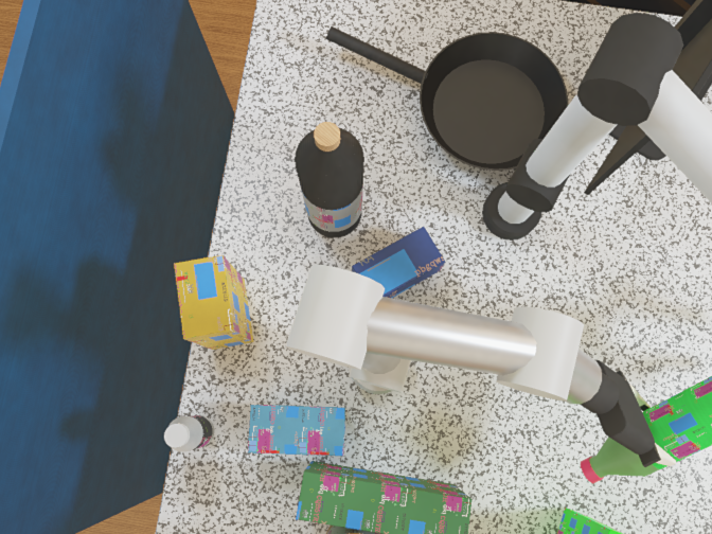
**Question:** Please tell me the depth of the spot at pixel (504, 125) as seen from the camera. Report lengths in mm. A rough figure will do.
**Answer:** Estimated at 1083 millimeters.

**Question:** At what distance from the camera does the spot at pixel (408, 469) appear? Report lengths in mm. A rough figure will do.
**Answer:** The depth is 975 millimeters.

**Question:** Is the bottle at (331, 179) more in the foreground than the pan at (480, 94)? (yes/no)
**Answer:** Yes

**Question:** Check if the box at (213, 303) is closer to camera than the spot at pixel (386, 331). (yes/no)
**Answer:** No

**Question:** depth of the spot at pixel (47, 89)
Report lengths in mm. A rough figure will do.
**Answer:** Estimated at 836 millimeters.

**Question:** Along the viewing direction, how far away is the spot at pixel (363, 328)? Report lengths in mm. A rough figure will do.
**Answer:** 567 millimeters from the camera.

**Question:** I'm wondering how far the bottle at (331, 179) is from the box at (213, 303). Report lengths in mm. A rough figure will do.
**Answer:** Best guess: 222 millimeters.

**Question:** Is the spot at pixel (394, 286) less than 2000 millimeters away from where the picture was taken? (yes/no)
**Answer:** Yes

